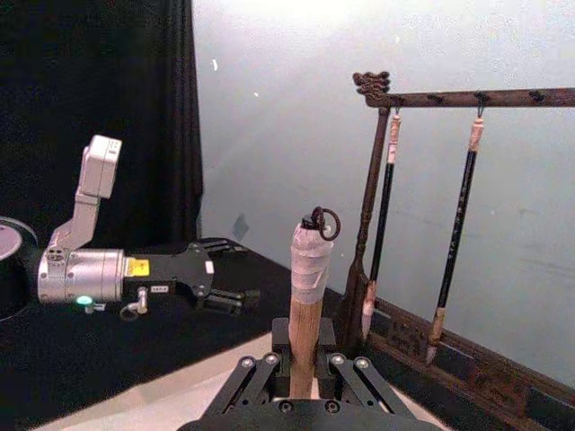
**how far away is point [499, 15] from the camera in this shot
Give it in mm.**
433 millimeters.

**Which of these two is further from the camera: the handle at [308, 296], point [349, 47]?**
Point [349, 47].

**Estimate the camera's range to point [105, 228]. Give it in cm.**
95.4 centimeters.

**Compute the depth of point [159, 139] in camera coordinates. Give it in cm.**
98.8 centimeters.

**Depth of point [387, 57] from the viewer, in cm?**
55.2 centimeters.

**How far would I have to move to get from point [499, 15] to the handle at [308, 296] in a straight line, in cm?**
48.5 centimeters.

